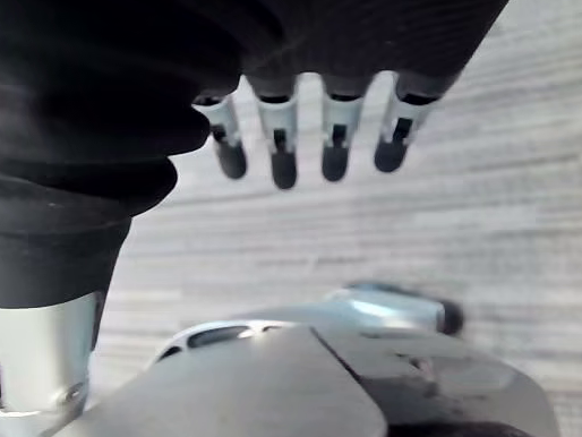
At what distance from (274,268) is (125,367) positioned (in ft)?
1.37

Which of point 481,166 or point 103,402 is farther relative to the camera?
point 481,166

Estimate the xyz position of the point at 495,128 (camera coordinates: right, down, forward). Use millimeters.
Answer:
(332, -146, 542)

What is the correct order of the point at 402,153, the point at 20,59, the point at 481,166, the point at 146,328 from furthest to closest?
the point at 146,328 > the point at 481,166 > the point at 402,153 > the point at 20,59

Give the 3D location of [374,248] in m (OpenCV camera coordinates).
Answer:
(0.145, 0.052, 0.587)

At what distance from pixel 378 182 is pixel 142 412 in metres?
0.58

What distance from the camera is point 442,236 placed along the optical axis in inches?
21.50

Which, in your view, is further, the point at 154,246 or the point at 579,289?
the point at 154,246

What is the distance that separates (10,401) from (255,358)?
0.08 metres

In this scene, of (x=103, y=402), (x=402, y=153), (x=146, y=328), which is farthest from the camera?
(x=146, y=328)

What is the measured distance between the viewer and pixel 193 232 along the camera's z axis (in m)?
0.76

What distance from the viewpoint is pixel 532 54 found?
0.54 meters

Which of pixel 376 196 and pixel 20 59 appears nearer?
pixel 20 59

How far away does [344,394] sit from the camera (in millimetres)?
65

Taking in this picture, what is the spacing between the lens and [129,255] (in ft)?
2.69

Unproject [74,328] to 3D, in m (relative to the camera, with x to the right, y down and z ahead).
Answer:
(-0.044, 0.023, 0.072)

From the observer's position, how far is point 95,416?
0.221 ft

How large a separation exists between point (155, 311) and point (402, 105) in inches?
29.85

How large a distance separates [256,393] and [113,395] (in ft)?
0.10

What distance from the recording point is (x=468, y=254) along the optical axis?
1.727 feet

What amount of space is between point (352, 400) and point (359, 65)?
0.08 meters

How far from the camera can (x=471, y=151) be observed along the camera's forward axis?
0.55 metres

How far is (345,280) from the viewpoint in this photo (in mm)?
599
